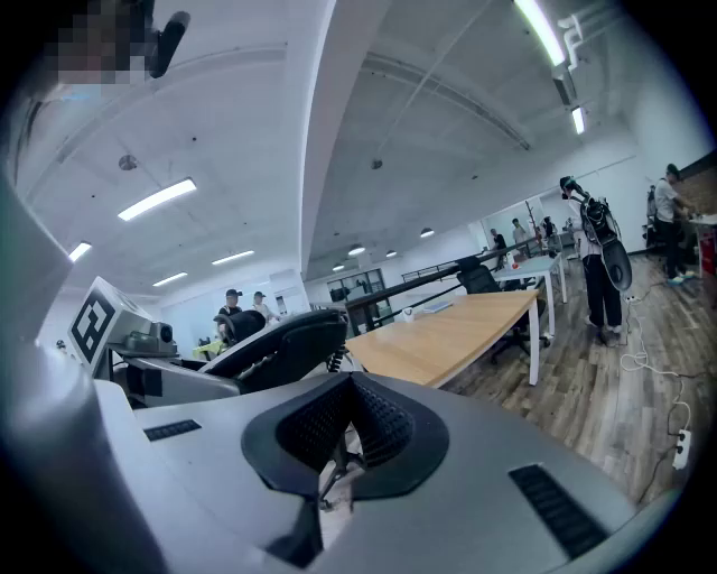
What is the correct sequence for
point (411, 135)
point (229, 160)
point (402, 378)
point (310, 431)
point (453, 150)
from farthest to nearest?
point (453, 150) > point (411, 135) > point (229, 160) > point (402, 378) > point (310, 431)

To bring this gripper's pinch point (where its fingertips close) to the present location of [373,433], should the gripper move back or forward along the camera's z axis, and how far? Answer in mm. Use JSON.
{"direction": "back", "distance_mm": 28}

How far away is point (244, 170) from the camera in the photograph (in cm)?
224.9

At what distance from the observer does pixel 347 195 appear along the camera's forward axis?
374.1 cm

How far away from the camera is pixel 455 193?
4.545 m

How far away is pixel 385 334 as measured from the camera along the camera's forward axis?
108.6 cm

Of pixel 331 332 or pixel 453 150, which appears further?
pixel 453 150

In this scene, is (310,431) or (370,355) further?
(370,355)

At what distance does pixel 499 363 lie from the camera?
1263 mm

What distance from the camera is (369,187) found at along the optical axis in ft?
11.958

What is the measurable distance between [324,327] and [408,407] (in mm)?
113

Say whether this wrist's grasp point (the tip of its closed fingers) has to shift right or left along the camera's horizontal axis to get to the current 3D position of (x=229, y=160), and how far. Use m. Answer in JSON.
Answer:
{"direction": "left", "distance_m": 1.985}

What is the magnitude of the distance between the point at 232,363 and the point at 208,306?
5824mm

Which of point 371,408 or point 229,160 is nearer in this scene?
point 371,408

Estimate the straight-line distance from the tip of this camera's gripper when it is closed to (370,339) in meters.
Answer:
1.025

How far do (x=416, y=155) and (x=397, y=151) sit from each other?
1.651 feet

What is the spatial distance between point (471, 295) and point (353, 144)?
285.4 centimetres

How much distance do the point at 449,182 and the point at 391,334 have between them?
16.675ft

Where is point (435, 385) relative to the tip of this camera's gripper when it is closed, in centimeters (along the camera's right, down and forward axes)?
(27.0, 26.8, 37.9)

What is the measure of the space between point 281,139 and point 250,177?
96.7cm

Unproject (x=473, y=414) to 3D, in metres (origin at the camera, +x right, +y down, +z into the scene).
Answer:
(0.048, 0.051, 0.051)

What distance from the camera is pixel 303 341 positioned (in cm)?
15.0

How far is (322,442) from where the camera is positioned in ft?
0.236

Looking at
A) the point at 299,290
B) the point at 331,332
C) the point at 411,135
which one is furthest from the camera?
the point at 299,290

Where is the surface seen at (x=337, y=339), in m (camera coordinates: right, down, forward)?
(-0.019, 0.054, 0.173)

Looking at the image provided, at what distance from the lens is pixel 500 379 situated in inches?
42.29

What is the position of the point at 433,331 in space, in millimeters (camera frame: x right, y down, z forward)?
(429, 240, 875)
